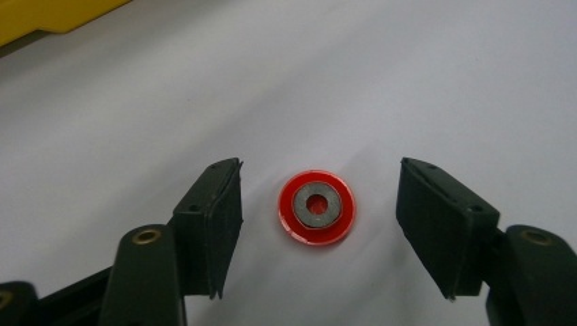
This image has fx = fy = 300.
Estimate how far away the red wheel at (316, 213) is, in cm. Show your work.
Physical span ~ 2.9 cm
Endpoints: (316, 170), (316, 245)
Span in pixels = 245 - 170 = 75 px
Distance = focal length * physical span / span in pixels = 300 * 2.9 / 75 = 11.6 cm
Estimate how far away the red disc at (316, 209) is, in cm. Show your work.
Physical span ~ 2.9 cm
Endpoints: (316, 170), (316, 245)
Span in pixels = 245 - 170 = 75 px
Distance = focal length * physical span / span in pixels = 300 * 2.9 / 75 = 11.6 cm
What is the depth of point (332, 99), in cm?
14.0
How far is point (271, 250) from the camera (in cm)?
11.1
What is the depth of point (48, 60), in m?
0.15
